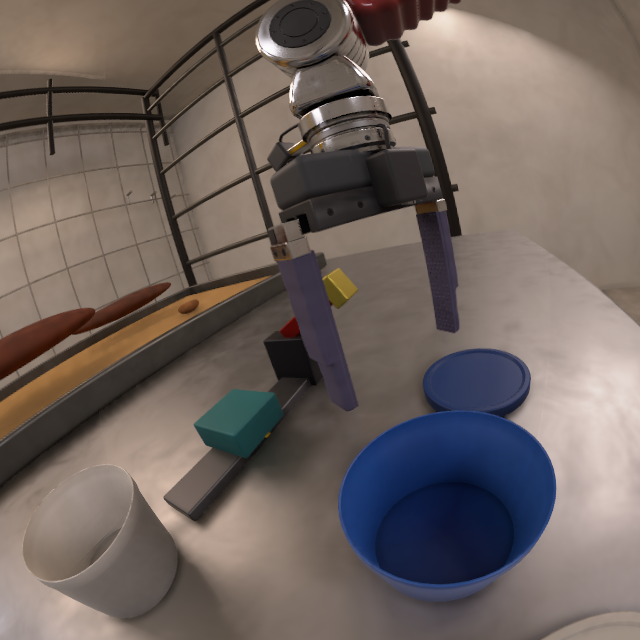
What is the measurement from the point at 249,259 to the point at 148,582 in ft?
10.58

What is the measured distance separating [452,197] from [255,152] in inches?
88.17

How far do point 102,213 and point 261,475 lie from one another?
124.23 inches

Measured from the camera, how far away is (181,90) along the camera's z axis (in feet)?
7.37

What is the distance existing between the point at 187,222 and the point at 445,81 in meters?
3.13

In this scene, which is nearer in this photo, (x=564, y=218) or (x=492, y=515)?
(x=492, y=515)

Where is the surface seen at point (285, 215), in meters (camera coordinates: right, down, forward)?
(-0.023, -0.070, 0.186)

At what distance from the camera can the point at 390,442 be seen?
13.4 centimetres

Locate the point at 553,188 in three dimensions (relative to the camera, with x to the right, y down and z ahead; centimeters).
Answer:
(181.8, -102.4, 158.4)

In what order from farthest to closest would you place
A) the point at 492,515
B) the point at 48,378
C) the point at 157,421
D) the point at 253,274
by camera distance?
the point at 253,274 > the point at 48,378 > the point at 157,421 > the point at 492,515

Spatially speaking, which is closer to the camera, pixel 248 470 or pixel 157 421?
pixel 248 470

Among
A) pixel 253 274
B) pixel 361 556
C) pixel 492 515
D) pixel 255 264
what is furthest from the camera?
pixel 255 264

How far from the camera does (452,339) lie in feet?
0.98

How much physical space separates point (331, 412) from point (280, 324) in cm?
30.8

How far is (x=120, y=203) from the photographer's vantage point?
7.785ft

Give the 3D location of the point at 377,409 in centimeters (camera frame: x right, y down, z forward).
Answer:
(4.8, 7.4, 23.0)

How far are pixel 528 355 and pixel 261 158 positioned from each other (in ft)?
9.75

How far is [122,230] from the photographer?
2416mm

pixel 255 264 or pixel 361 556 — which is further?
pixel 255 264

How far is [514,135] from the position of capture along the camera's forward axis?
1563 mm

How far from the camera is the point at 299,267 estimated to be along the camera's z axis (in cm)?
17.0

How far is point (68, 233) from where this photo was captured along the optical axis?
6.206 feet

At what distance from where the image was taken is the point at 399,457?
13.6cm
